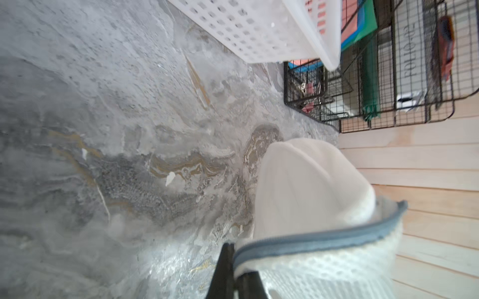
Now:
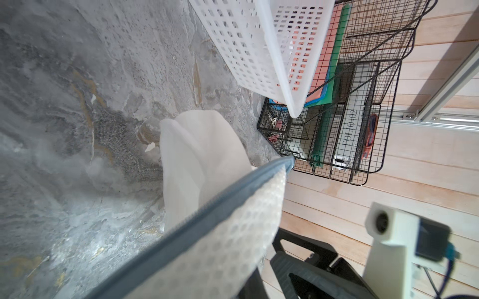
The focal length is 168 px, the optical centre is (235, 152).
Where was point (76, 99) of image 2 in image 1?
[65, 162]
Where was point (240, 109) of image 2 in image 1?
[258, 90]
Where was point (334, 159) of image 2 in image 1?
[398, 101]
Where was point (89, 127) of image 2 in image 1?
[93, 187]
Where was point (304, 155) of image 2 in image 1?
[354, 112]
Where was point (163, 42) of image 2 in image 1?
[139, 53]
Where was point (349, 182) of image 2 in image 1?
[427, 120]
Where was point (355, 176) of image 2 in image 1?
[436, 110]
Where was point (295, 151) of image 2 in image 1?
[340, 111]
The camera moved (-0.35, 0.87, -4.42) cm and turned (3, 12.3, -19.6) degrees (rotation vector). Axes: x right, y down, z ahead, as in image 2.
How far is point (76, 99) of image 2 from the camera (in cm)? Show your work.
Match in image 1: (65, 162)
Lens distortion: small
With the camera's turn undone = (65, 162) rotated by (-3, -12.3, 19.6) degrees = (-20, 93)
Disparity in x = -20 - 76 = -96 px
Pixels from centre = -20 - 235 = -255 px
Depth = (focal length × move right - pixels from centre × move ahead) / disparity = (168 × (-0.35) - (-255) × (-4.42)) / (-96) = (-58.8 - 1127.1) / (-96) = -1185.9 / (-96) = 12.4 cm
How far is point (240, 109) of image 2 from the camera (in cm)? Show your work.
Match in image 1: (258, 90)
Lens distortion: small
With the camera's turn undone = (258, 90) rotated by (-3, -12.3, 19.6) degrees = (240, 106)
Disparity in y = 106 - 109 = -3 px, too small to triangulate
Depth ≈ 30.3 cm
